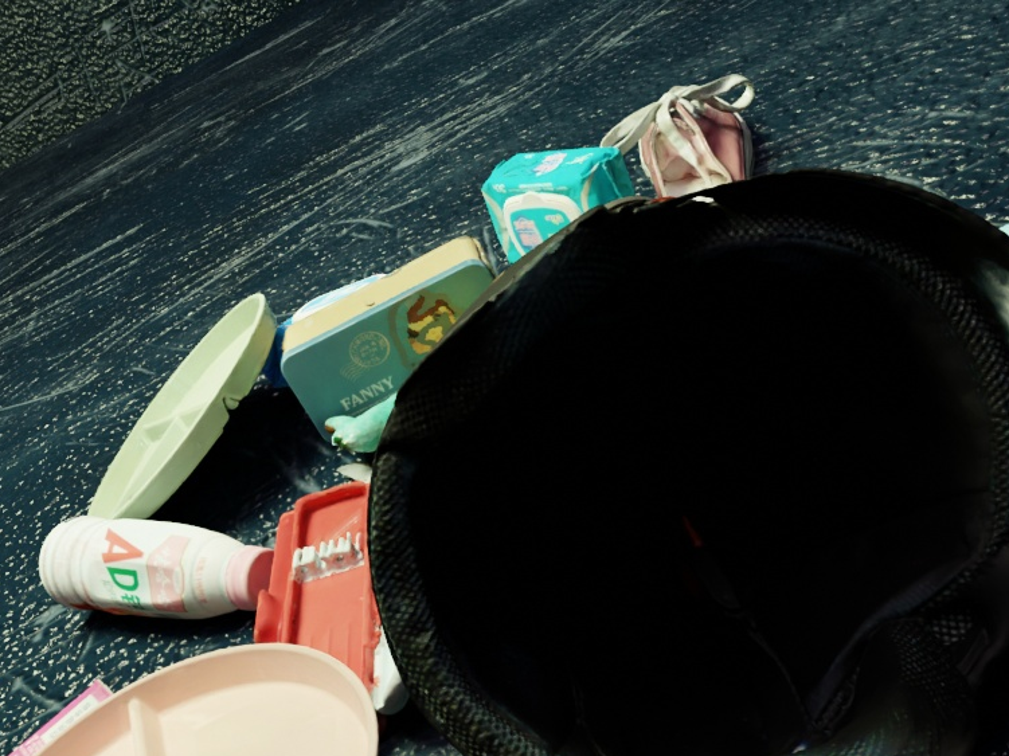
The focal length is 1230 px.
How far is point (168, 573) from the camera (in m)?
0.800
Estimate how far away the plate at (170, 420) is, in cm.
97.2
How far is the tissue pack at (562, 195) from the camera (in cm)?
94.3
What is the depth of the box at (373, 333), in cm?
91.8
